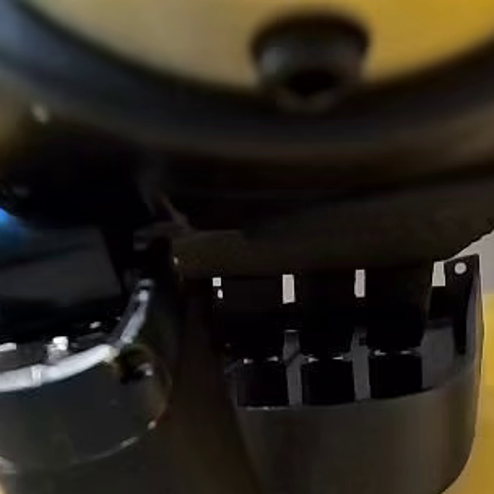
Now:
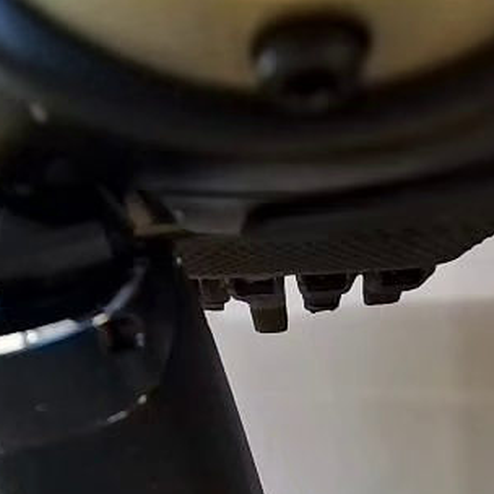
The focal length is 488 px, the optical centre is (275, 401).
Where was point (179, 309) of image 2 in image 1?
on the gripper
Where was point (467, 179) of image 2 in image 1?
on the gripper
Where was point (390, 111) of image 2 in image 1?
on the gripper
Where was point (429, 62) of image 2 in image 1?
on the gripper
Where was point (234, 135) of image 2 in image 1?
on the gripper
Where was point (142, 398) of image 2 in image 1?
on the gripper
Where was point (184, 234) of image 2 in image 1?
on the gripper
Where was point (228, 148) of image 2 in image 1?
on the gripper
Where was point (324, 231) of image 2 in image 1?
on the gripper
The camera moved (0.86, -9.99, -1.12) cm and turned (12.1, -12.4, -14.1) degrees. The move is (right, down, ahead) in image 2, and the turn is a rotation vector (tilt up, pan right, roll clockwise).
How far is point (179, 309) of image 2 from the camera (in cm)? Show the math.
Same point in image 1: it moves with the camera, so can't triangulate
Depth ~ 5.5 cm
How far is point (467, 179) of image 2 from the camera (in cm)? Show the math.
Same point in image 1: it moves with the camera, so can't triangulate
Depth ~ 5.5 cm
